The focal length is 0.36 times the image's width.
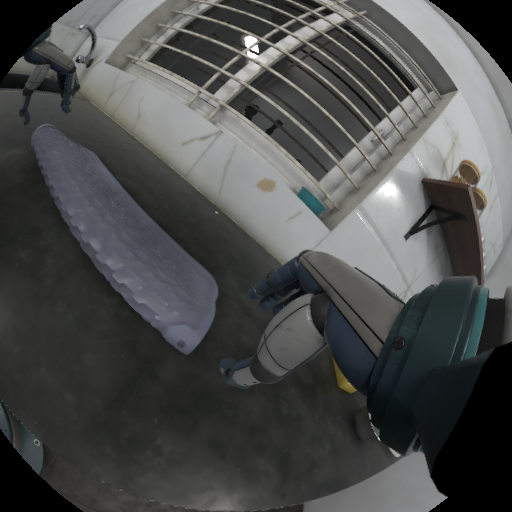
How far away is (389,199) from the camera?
480mm

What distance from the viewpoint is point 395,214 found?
496 millimetres

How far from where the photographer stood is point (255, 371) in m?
0.09

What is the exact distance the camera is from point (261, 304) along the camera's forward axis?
0.637ft

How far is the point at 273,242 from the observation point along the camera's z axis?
57.3 cm

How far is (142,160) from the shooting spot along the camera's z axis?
0.38m

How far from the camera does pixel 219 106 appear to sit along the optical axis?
1.605 feet

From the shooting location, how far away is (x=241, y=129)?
55.7 cm

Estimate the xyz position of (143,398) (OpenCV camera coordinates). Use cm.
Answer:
(-8.7, 11.0, 9.5)

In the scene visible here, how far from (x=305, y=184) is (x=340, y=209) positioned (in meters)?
0.15

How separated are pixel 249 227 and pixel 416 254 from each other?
65.8 cm

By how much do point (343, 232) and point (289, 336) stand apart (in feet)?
1.78

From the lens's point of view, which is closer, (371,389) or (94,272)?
(371,389)

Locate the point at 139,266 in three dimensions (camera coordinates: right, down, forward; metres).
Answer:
(-0.102, 0.009, 0.140)

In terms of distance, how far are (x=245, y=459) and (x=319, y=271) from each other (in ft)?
0.61

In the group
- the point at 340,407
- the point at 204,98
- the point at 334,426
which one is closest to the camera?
the point at 334,426

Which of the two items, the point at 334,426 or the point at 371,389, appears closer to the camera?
the point at 371,389

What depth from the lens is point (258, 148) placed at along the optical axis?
1.913 ft

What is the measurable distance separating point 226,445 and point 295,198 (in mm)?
549

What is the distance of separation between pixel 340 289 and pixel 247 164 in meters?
0.50

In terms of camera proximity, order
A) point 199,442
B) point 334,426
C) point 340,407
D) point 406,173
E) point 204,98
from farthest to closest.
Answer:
1. point 204,98
2. point 406,173
3. point 340,407
4. point 334,426
5. point 199,442

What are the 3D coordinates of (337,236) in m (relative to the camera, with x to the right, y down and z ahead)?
(0.258, -0.062, 0.548)

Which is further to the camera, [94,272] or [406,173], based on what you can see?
[406,173]
